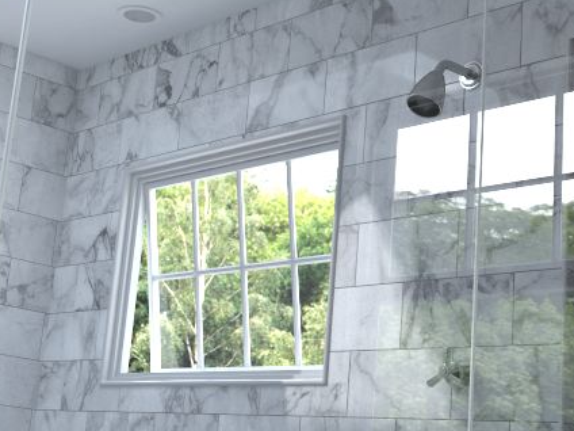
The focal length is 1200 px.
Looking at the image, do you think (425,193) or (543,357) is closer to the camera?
(543,357)

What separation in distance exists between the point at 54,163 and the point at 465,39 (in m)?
2.15

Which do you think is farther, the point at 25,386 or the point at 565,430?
the point at 25,386

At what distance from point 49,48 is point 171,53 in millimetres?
664

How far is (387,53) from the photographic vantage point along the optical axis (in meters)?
5.85

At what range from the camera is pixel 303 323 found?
5284 mm

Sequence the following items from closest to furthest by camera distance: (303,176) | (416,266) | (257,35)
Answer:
(416,266) < (303,176) < (257,35)

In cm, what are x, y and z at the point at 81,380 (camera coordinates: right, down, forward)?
(-92, 74, 538)

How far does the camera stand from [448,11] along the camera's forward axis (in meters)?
5.95

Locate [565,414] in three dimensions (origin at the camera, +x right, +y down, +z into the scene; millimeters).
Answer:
(1089, 776, 4850)

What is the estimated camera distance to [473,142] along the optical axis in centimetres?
556

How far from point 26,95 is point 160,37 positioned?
2.51 ft

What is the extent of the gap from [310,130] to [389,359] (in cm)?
129

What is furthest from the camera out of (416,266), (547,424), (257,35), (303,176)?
(257,35)

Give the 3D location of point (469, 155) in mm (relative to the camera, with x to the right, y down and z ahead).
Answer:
(824, -276, 5522)

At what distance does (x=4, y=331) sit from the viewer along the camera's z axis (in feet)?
18.2

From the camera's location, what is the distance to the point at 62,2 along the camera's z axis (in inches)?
238

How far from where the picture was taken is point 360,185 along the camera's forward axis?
5.47 meters

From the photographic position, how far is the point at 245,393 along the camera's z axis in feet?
16.3

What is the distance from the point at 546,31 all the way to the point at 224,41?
62.8 inches

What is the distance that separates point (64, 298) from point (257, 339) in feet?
3.36

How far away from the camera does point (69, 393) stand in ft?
17.7

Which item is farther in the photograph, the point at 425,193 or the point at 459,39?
the point at 459,39
